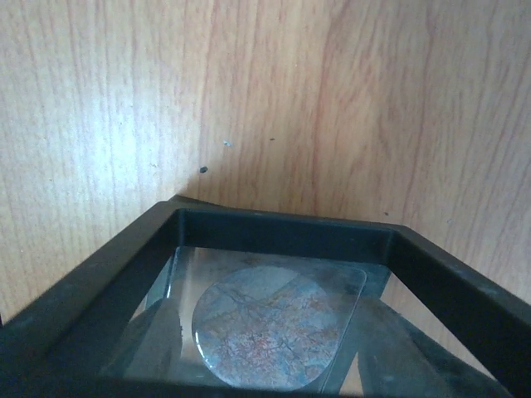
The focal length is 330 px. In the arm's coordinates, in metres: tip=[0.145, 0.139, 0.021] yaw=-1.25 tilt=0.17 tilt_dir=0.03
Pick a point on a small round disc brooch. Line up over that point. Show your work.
Small round disc brooch: pixel (270, 327)
Where the gripper would land: (267, 317)
Error right in the picture ≈ 0.001 m
Error up in the picture ≈ -0.003 m
Picture right, in the arm's axes = (cos(yaw), sin(yaw)) = (cos(-1.25), sin(-1.25)) = (0.315, -0.949)
Picture up, in the arm's axes = (-sin(yaw), cos(yaw)) = (0.949, 0.315)
Move = error right · picture right + error up · picture up = 0.001 · (0.315, -0.949) + (-0.003) · (0.949, 0.315) = (-0.003, -0.002) m
Target = tip + move = (0.145, 0.139) + (-0.003, -0.002) = (0.142, 0.137) m
Length of the move = √((-0.003)² + (-0.002)²) = 0.004 m
Lined up to begin with (within 0.02 m)? 0.004 < 0.02, so yes
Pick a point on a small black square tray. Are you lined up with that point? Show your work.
Small black square tray: pixel (282, 226)
Where the gripper would land: (267, 317)
Error right in the picture ≈ 0.004 m
Error up in the picture ≈ 0.029 m
Picture right, in the arm's axes = (cos(yaw), sin(yaw)) = (cos(-1.25), sin(-1.25)) = (0.315, -0.949)
Picture up, in the arm's axes = (-sin(yaw), cos(yaw)) = (0.949, 0.315)
Move = error right · picture right + error up · picture up = 0.004 · (0.315, -0.949) + 0.029 · (0.949, 0.315) = (0.029, 0.005) m
Target = tip + move = (0.145, 0.139) + (0.029, 0.005) = (0.174, 0.144) m
Length of the move = √(0.029² + 0.005²) = 0.029 m
Lined up (within 0.02 m)? 0.029 ≥ 0.02, so no
